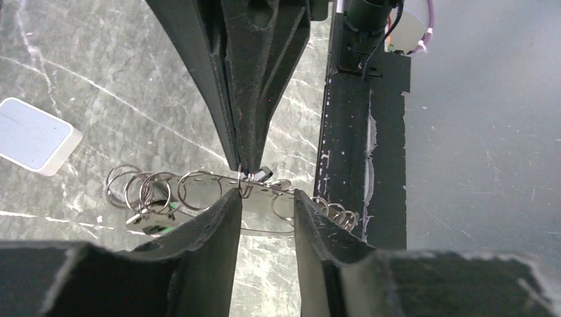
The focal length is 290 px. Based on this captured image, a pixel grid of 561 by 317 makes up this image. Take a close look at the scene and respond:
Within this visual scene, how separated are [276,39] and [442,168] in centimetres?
35.5

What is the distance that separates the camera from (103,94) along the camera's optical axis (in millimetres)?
397

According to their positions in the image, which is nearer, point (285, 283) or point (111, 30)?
point (285, 283)

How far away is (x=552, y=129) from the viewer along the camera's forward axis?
16.50 inches

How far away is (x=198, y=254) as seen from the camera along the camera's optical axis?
75 millimetres

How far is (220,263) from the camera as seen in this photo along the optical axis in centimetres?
10.3

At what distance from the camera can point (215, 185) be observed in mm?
155

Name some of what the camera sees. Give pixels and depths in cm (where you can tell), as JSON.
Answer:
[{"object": "black rail", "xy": [364, 132], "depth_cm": 39.9}, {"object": "white box", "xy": [33, 135], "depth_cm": 34.9}, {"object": "keyring", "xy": [205, 179]}]

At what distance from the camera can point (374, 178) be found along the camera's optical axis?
1.232 feet

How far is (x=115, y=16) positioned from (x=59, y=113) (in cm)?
17.7

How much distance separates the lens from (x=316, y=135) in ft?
1.298

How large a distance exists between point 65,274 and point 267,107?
114mm

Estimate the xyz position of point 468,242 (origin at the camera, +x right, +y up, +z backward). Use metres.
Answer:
(0.238, -0.103, -0.357)

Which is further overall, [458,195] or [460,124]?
[460,124]

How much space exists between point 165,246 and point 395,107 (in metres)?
0.403

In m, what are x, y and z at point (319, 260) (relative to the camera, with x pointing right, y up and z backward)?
(0.010, -0.026, -0.073)

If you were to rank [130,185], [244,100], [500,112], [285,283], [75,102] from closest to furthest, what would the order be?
[244,100], [285,283], [130,185], [75,102], [500,112]

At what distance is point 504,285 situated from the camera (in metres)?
0.031
